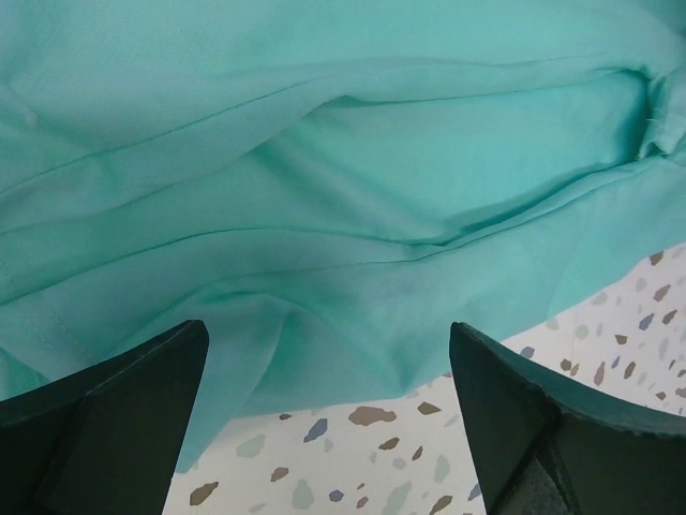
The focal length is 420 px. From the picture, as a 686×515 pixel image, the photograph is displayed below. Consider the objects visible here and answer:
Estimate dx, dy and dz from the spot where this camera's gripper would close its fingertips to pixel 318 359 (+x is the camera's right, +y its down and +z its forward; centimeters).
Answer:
(-0.6, 2.0, 4.0)

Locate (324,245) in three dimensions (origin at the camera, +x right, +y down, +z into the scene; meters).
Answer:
(-0.012, -0.007, 0.187)

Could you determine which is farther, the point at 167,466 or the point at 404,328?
the point at 404,328

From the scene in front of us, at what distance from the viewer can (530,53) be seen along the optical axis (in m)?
0.22

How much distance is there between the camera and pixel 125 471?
93 millimetres

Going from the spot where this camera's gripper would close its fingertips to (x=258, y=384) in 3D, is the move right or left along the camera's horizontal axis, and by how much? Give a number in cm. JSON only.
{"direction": "left", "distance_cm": 3.1}

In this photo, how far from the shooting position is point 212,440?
0.18 m

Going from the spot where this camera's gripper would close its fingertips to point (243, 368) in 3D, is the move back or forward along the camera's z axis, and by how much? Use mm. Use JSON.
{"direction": "forward", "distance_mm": 24}

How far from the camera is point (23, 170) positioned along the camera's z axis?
0.416ft

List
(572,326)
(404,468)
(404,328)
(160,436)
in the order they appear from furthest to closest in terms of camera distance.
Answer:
(572,326)
(404,468)
(404,328)
(160,436)

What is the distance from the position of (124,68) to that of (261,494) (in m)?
0.20

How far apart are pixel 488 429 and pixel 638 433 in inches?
2.27

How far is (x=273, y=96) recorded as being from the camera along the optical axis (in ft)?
0.45

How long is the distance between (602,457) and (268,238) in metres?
0.14

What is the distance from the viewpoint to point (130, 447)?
0.10 meters

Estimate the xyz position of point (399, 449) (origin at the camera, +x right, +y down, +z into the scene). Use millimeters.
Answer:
(30, 113, 249)

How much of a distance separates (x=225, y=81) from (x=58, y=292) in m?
0.09

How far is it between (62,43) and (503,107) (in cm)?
19.2

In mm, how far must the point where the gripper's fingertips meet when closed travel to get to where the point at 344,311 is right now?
45

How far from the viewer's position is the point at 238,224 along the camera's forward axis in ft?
0.57

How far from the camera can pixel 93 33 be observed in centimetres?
12.7

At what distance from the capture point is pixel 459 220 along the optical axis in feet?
0.73

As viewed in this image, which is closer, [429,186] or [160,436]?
[160,436]

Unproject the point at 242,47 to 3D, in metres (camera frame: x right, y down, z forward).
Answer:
(-0.037, -0.074, 0.145)

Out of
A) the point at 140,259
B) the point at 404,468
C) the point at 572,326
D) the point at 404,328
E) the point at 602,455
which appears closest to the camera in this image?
the point at 602,455

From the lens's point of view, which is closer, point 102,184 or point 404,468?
point 102,184

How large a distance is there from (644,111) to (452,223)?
6.14 inches
